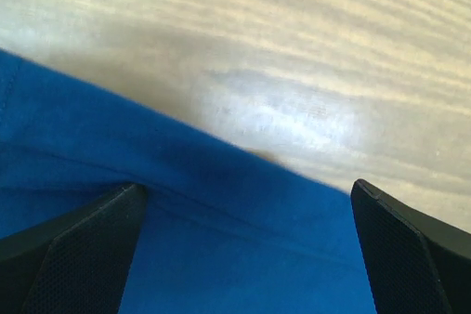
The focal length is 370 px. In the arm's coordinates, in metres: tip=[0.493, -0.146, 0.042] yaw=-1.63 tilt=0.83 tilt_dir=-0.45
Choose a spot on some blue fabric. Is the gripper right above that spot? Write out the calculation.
Blue fabric: at (247, 272)
Spot straight below the gripper: (231, 178)
Gap right in the picture ~ 0.009 m
Gap up in the picture ~ -0.049 m
Picture right, in the arm's axes = (cos(yaw), sin(yaw)) = (cos(-1.63), sin(-1.63)) = (-0.059, -0.998)
Picture up, in the arm's axes = (-sin(yaw), cos(yaw)) = (0.998, -0.059)
Move = gap right * picture right + gap up * picture up = 0.009 * (-0.059, -0.998) + (-0.049) * (0.998, -0.059) = (-0.049, -0.006) m
Goal = tip + move = (0.493, -0.146) + (-0.049, -0.006) = (0.444, -0.152) m
Length of the move = sqrt((-0.049)**2 + (-0.006)**2) = 0.049 m
Lined up (within 0.02 m)? 0.049 >= 0.02, so no
